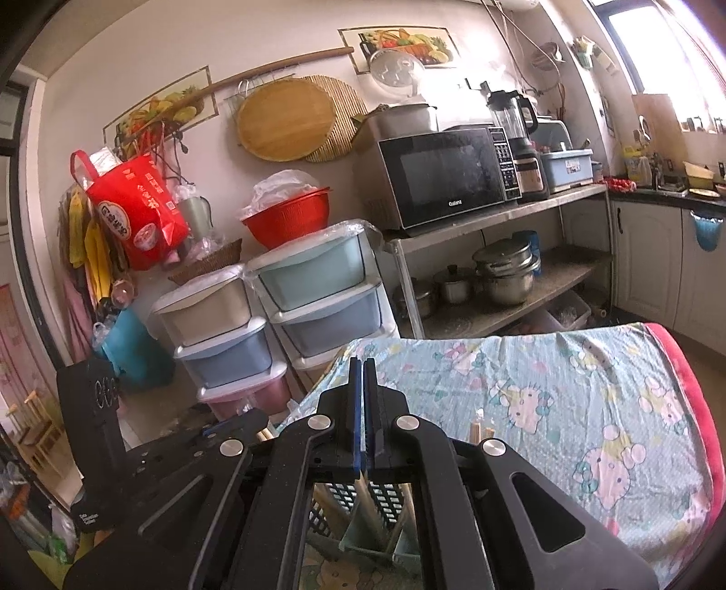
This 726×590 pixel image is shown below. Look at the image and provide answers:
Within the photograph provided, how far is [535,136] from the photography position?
0.925m

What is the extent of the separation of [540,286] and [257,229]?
1.050 meters

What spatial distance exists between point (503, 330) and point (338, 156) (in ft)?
2.892

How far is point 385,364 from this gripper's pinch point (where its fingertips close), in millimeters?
492

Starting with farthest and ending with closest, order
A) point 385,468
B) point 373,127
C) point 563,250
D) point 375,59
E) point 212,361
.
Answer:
point 563,250
point 375,59
point 212,361
point 373,127
point 385,468

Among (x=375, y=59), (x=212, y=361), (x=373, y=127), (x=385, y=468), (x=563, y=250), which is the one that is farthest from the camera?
(x=563, y=250)

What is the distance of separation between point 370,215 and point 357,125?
329mm

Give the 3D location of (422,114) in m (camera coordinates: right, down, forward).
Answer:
(0.175, -0.522, 0.655)

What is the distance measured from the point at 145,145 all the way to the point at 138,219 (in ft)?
1.378

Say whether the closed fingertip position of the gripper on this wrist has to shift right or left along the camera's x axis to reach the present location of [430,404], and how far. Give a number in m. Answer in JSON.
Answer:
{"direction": "right", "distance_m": 0.120}

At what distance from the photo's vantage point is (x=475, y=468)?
0.063 m

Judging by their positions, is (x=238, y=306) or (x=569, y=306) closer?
(x=238, y=306)

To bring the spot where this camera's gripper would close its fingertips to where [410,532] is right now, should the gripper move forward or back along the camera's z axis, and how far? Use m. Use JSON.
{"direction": "forward", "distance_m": 0.044}

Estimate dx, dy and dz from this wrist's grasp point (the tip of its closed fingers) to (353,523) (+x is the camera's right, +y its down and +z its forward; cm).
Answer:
(-0.8, 16.5, 6.0)

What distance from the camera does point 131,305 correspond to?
0.889m

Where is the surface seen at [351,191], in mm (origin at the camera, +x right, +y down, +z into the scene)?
(-34, -404, 1006)

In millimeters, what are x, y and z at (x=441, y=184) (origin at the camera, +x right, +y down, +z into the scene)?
(230, -321, 723)

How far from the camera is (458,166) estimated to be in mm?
720

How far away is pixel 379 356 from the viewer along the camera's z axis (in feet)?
2.074

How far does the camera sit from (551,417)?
12.20 inches

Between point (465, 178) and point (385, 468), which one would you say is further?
point (465, 178)

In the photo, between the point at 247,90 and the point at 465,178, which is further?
the point at 247,90

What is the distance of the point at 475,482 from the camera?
60 millimetres

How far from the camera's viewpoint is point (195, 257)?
0.717 metres

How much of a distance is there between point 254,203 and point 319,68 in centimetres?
68.7

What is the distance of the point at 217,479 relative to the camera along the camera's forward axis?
0.170 feet

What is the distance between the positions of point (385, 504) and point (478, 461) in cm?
23.8
